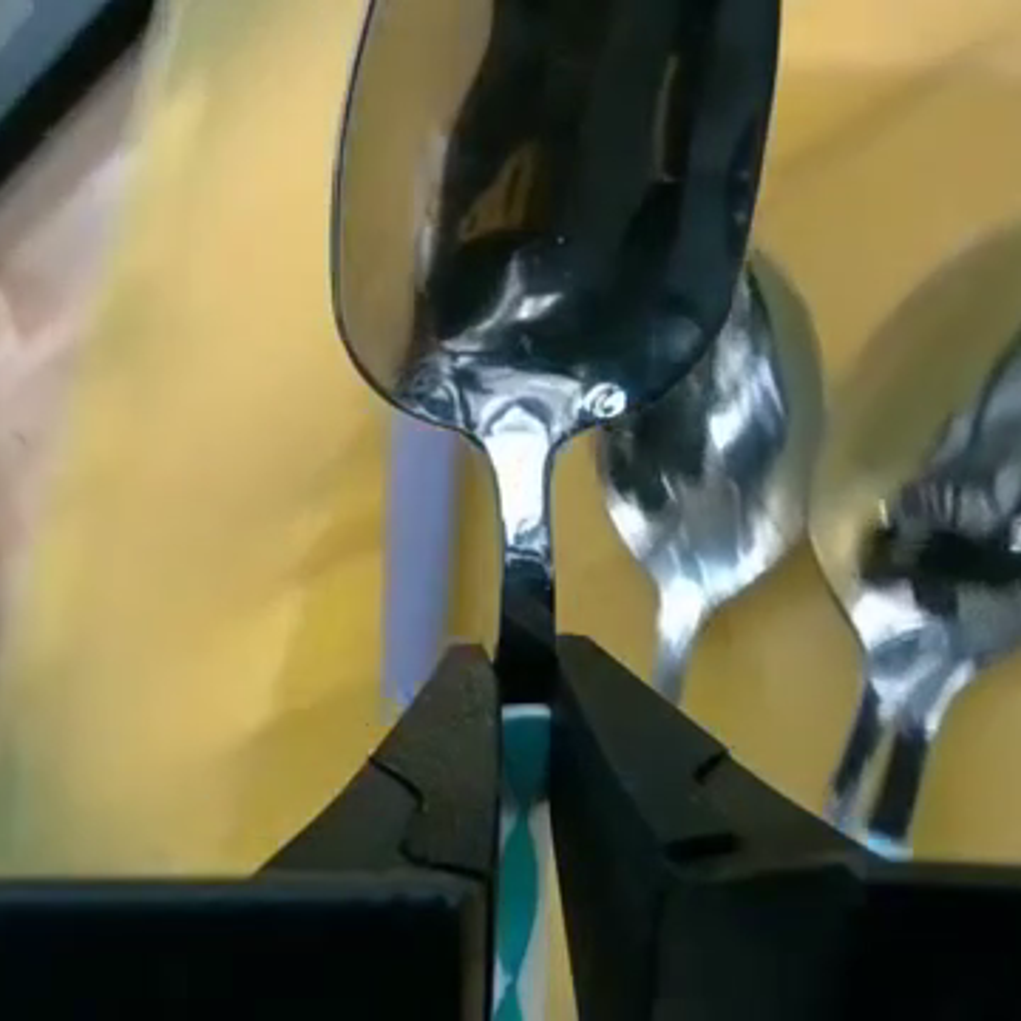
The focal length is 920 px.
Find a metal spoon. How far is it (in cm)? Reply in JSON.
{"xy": [557, 123], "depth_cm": 10.1}
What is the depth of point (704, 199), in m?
0.103
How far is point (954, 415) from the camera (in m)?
0.127
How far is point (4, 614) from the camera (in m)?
0.266
